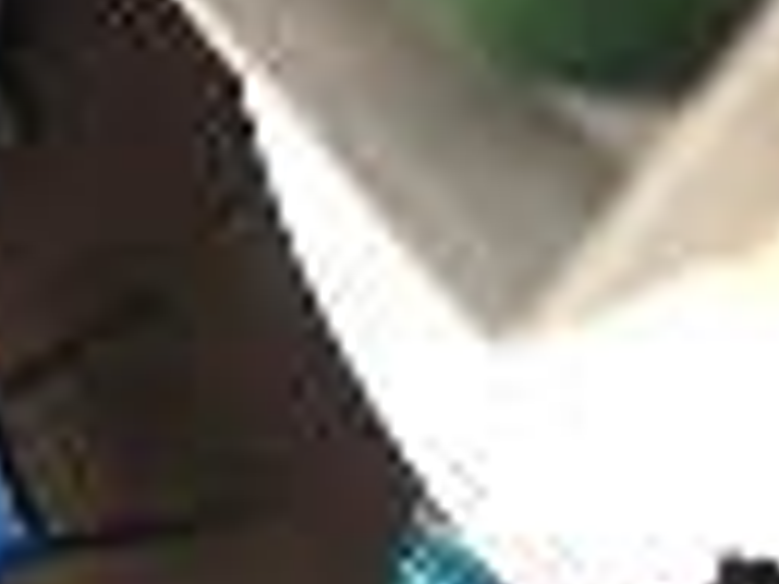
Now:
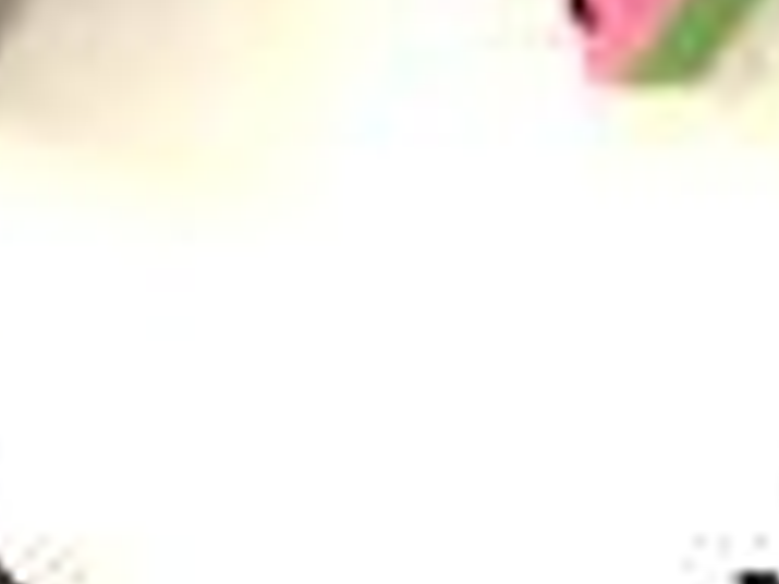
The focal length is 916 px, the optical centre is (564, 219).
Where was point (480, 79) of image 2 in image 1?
out of view
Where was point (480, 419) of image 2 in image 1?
out of view
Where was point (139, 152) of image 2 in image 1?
out of view
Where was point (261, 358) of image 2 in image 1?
out of view
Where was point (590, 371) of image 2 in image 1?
out of view
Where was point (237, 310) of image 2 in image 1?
out of view
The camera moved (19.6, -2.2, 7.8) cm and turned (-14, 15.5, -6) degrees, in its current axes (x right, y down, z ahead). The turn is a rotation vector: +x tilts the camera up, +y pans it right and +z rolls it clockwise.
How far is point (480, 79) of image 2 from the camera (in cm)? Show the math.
In image 1: out of view, so can't triangulate
Estimated depth: about 24.2 cm
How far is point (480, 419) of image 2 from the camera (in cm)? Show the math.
In image 1: out of view, so can't triangulate
Estimated depth: about 27.5 cm
